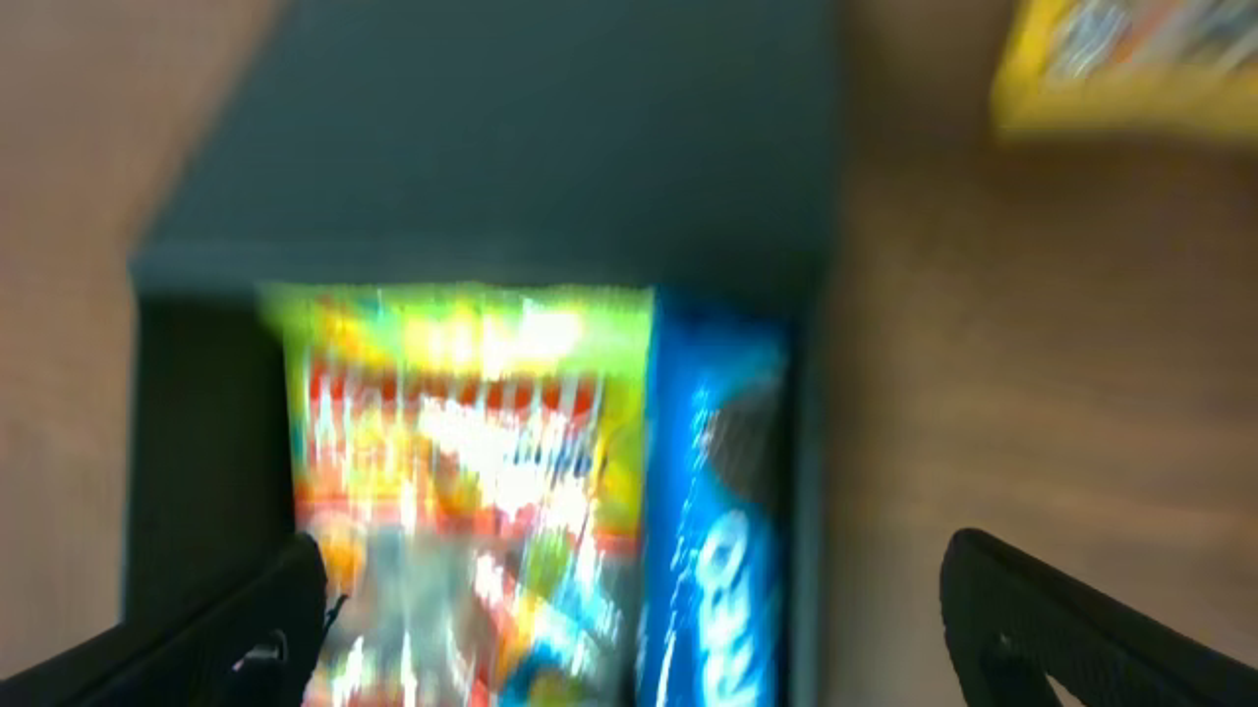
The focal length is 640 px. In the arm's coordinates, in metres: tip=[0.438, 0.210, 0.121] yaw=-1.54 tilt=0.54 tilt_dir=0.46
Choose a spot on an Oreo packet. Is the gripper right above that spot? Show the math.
Oreo packet: pixel (728, 531)
Spot straight below the gripper: (700, 491)
Gap right in the image ≈ 0.008 m
Gap up in the image ≈ -0.011 m
Image right, in the arm's axes = (cos(yaw), sin(yaw)) = (cos(-1.54), sin(-1.54)) = (0.031, -1.000)
Image up, in the arm's axes = (-sin(yaw), cos(yaw)) = (1.000, 0.031)
Move = gap right × image right + gap up × image up = 0.008 × (0.031, -1.000) + (-0.011) × (1.000, 0.031) = (-0.011, -0.008) m
Target = tip + move = (0.438, 0.210) + (-0.011, -0.008) = (0.427, 0.202) m
Length of the move = √((-0.011)² + (-0.008)²) = 0.014 m
Lined up (within 0.02 m)? 0.014 < 0.02, so yes
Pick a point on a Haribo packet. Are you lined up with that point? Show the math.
Haribo packet: pixel (462, 489)
Spot straight below the gripper: (700, 491)
Gap right in the image ≈ -0.086 m
Gap up in the image ≈ -0.007 m
Image right, in the arm's axes = (cos(yaw), sin(yaw)) = (cos(-1.54), sin(-1.54)) = (0.031, -1.000)
Image up, in the arm's axes = (-sin(yaw), cos(yaw)) = (1.000, 0.031)
Move = gap right × image right + gap up × image up = -0.086 × (0.031, -1.000) + (-0.007) × (1.000, 0.031) = (-0.010, 0.086) m
Target = tip + move = (0.438, 0.210) + (-0.010, 0.086) = (0.428, 0.296) m
Length of the move = √((-0.010)² + 0.086²) = 0.087 m
Lined up (within 0.02 m)? 0.087 ≥ 0.02, so no
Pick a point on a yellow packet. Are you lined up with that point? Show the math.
Yellow packet: pixel (1139, 57)
Spot straight below the gripper: (700, 491)
Gap right in the image ≈ 0.125 m
Gap up in the image ≈ 0.125 m
Image right, in the arm's axes = (cos(yaw), sin(yaw)) = (cos(-1.54), sin(-1.54)) = (0.031, -1.000)
Image up, in the arm's axes = (-sin(yaw), cos(yaw)) = (1.000, 0.031)
Move = gap right × image right + gap up × image up = 0.125 × (0.031, -1.000) + 0.125 × (1.000, 0.031) = (0.129, -0.121) m
Target = tip + move = (0.438, 0.210) + (0.129, -0.121) = (0.567, 0.089) m
Length of the move = √(0.129² + (-0.121)²) = 0.177 m
Lined up (within 0.02 m)? 0.177 ≥ 0.02, so no
